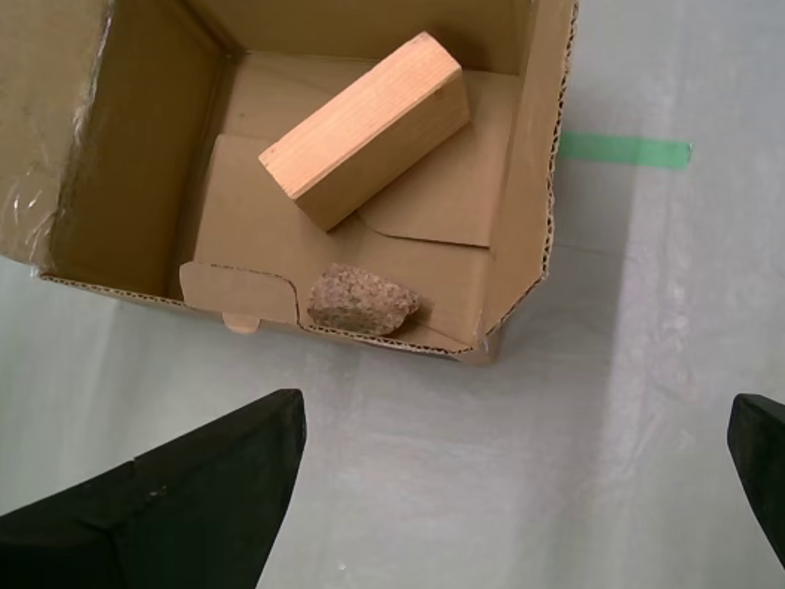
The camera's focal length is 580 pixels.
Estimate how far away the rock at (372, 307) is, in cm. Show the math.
Real span: about 5.9 cm
Opposite edges: (314, 288), (404, 318)
Apparent span = sqrt((404 - 314)^2 + (318 - 288)^2) = 95 px
Distance = focal length * real span / apparent span = 580 * 5.9 / 95 = 36.0 cm
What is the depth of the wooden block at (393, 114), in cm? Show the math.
Real span: about 12.4 cm
Opposite edges: (289, 196), (458, 65)
Apparent span = sqrt((458 - 289)^2 + (196 - 65)^2) = 214 px
Distance = focal length * real span / apparent span = 580 * 12.4 / 214 = 33.6 cm
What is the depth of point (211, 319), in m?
0.391
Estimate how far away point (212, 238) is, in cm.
39.8
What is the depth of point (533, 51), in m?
0.259
